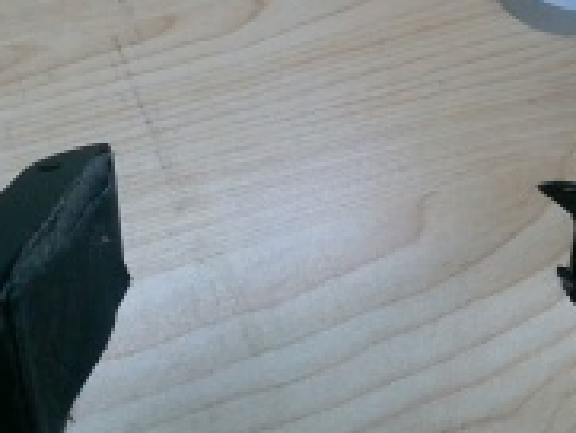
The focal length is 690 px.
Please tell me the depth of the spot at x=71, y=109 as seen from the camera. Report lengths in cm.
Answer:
21.5
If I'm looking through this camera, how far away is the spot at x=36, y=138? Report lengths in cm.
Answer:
20.8
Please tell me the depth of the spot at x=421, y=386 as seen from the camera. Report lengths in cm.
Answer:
17.6
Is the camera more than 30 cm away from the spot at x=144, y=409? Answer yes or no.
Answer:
no
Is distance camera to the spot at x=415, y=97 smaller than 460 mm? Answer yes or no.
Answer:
yes
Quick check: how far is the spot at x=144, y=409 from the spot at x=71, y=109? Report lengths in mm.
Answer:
98
